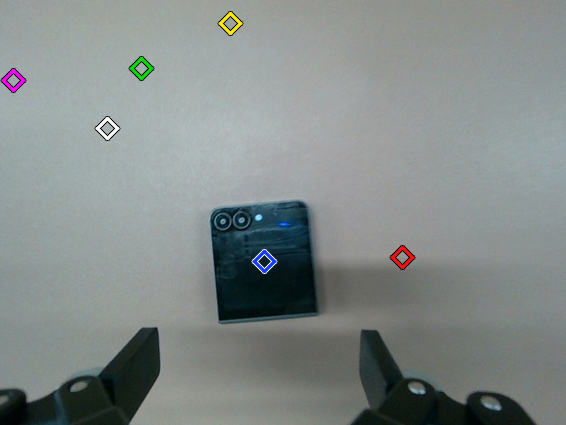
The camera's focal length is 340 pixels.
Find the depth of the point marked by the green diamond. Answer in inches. 10.1 in.
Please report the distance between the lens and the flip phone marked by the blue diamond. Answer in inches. 9.5 in.
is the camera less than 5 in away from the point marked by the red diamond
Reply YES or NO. NO.
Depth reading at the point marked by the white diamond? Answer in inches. 10.1 in.
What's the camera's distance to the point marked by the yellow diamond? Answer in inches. 10.1 in.
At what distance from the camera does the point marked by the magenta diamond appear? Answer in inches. 10.1 in.
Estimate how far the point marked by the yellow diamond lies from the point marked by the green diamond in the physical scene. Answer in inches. 2.9 in.
